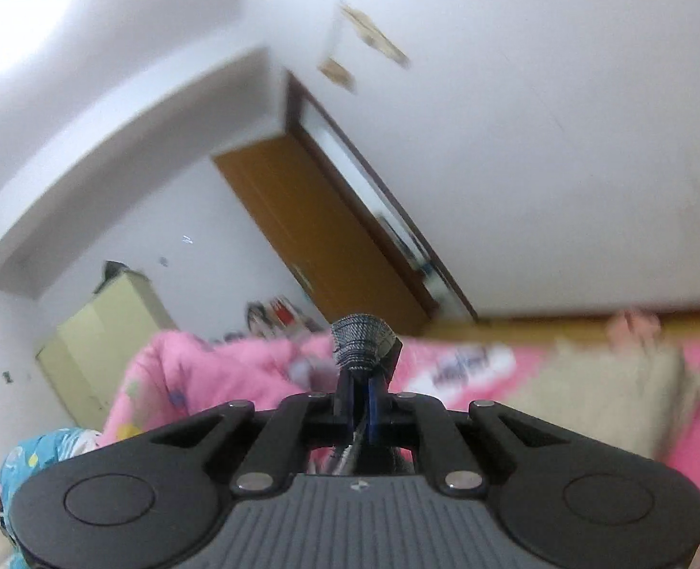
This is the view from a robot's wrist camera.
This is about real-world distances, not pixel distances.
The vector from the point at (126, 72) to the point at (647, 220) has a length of 283 cm.
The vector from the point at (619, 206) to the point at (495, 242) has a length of 70 cm.
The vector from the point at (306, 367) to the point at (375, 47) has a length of 128 cm.
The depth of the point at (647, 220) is 76 cm.
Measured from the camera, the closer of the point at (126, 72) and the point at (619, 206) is the point at (619, 206).
